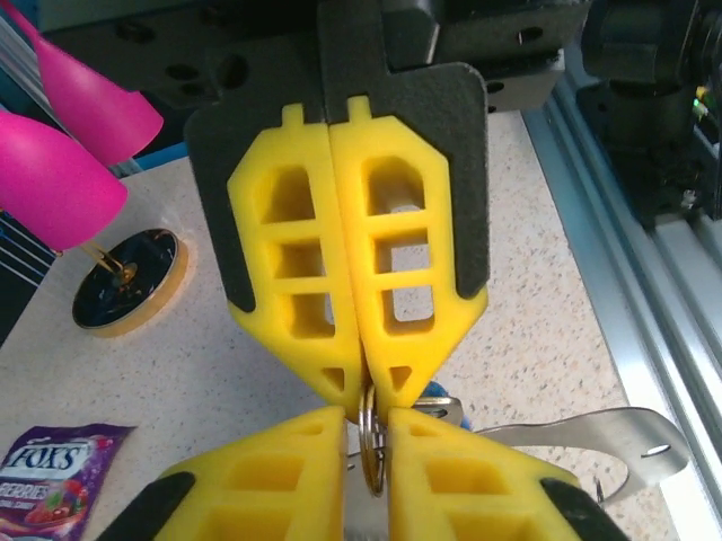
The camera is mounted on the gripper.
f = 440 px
Q1. is pixel (248, 345) closer than 280 millimeters to the camera
(Y/N)
A1. N

Q2. Verify: pixel (316, 100) has smaller depth from the camera than pixel (563, 325). (Y/N)
A2. Y

Q3. What's the z-distance of pixel (599, 337) from the camera, in mm? Number only.
A3. 308

Q4. How far is pixel (255, 131) from me, looking through this camera, in mm? Number only.
A4. 76

Q5. Report the depth value at pixel (543, 47). Give it in mm. Number only.
A5. 100

Q6. Please report the distance between the lens and pixel (322, 176). Give it in mm. Number only.
A6. 76

